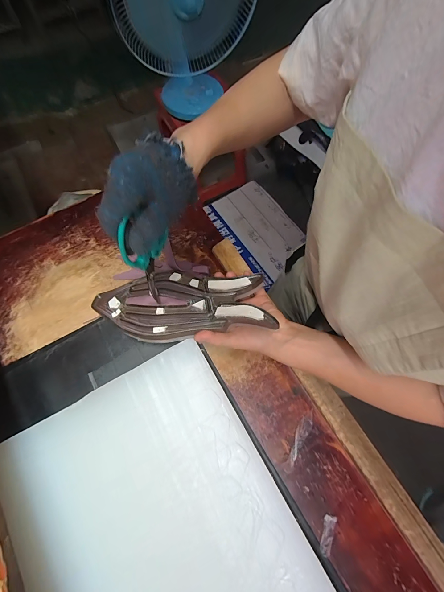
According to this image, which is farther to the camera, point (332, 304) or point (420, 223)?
point (332, 304)

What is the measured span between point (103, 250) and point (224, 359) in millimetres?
288

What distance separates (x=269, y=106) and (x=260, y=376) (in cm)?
35.7

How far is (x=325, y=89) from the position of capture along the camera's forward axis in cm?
27.6

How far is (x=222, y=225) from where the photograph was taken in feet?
4.537

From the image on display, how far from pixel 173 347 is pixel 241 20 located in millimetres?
1115

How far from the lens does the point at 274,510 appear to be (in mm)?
325

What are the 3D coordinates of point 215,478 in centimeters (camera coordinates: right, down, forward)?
(-0.8, 22.0, 33.1)

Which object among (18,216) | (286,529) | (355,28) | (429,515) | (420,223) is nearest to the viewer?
(420,223)

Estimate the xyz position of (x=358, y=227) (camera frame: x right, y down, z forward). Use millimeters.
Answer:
(116, -59, 234)

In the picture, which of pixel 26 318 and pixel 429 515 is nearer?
pixel 26 318

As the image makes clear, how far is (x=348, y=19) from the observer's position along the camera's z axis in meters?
0.226

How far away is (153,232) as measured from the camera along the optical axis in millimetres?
271

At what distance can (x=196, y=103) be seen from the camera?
1066 millimetres

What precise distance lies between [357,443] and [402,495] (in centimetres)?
7.5

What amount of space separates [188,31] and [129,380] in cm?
105.9

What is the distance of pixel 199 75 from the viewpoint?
1.080 m

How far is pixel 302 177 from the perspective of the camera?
53.50 inches

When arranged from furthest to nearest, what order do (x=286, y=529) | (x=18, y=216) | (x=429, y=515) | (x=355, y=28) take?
(x=18, y=216) → (x=429, y=515) → (x=286, y=529) → (x=355, y=28)

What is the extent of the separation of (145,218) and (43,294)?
30.7cm

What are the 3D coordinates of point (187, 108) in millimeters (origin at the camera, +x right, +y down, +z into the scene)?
(-138, -736, 1081)

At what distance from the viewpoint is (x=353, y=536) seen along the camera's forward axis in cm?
35.3
